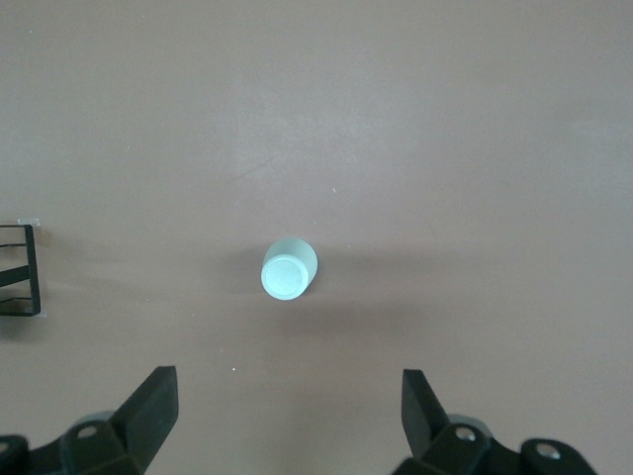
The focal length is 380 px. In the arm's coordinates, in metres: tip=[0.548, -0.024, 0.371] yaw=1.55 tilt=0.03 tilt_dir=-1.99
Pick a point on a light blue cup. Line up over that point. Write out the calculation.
Light blue cup: pixel (289, 271)
Spot straight below the gripper: (314, 254)
Offset right in the picture ≈ -0.029 m
Offset up in the picture ≈ -0.010 m
Picture right, in the arm's axes = (cos(yaw), sin(yaw)) = (cos(1.55), sin(1.55)) = (0.021, 1.000)
Picture up, in the arm's axes = (-sin(yaw), cos(yaw)) = (-1.000, 0.021)
Move = offset right × picture right + offset up × picture up = -0.029 × (0.021, 1.000) + (-0.010) × (-1.000, 0.021) = (0.009, -0.029) m
New position = tip + move = (0.548, -0.024) + (0.009, -0.029) = (0.557, -0.053) m
Length of the move = √(0.009² + (-0.029)²) = 0.030 m
Lined up to begin with (within 0.02 m)? 0.030 ≥ 0.02, so no
